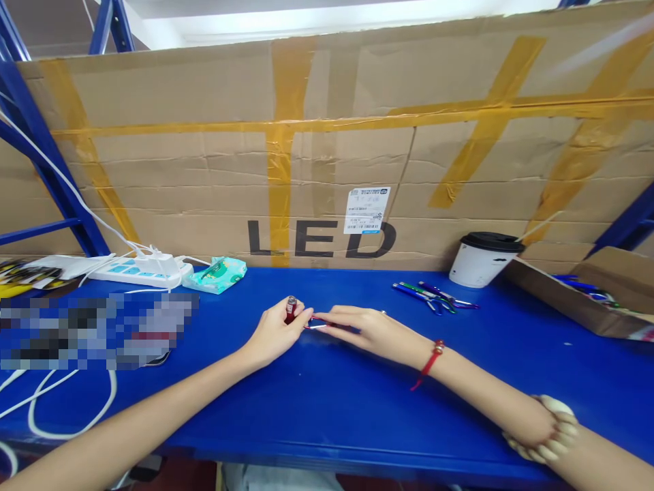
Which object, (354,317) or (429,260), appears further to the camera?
(429,260)

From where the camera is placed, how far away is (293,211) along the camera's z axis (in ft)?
1.531

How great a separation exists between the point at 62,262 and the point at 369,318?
0.677 metres

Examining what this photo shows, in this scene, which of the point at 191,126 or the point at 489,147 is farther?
the point at 489,147

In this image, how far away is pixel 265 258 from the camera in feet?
1.727

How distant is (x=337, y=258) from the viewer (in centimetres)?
55.5

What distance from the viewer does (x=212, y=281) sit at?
0.396 m

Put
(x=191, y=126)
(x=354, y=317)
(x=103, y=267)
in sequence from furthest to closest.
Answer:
(x=103, y=267), (x=191, y=126), (x=354, y=317)

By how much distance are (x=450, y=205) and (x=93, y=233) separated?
78.8 cm

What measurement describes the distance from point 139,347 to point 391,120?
58.7 cm

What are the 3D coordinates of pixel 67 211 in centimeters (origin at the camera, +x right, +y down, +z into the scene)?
(-55.7, -10.0, 33.3)

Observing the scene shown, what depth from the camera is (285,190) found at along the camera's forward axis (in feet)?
1.423

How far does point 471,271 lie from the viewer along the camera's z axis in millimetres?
533

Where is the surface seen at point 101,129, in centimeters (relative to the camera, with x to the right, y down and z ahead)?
(-40.6, -28.6, 29.8)

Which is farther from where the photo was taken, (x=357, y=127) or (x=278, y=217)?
(x=278, y=217)

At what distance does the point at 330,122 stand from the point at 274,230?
0.284m

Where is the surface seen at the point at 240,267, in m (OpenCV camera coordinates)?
(-0.202, 0.070, 0.472)

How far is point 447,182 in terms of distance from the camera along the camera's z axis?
1.565 ft

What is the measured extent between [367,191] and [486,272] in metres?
0.316

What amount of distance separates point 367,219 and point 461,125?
23.6cm

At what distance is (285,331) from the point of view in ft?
0.857

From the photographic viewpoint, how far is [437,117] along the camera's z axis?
409 millimetres

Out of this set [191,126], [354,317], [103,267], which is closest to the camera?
[354,317]
